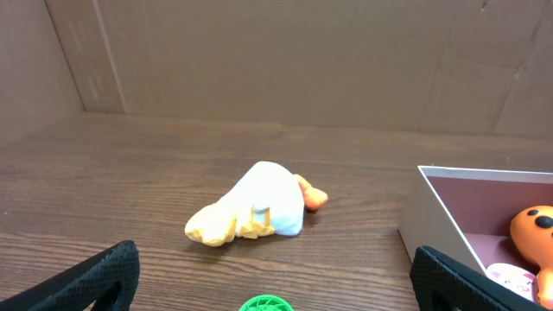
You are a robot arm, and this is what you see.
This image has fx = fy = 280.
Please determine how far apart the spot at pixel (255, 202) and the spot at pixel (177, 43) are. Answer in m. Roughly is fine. 0.41 m
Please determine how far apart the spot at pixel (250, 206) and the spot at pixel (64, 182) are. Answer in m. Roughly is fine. 0.31 m
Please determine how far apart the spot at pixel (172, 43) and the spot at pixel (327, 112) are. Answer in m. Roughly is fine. 0.35 m
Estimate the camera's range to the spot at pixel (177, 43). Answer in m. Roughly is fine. 0.56 m
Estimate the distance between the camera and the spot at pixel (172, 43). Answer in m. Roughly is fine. 0.56 m
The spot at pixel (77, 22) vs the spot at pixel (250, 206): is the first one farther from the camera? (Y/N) Y
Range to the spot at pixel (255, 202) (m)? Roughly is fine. 0.30 m
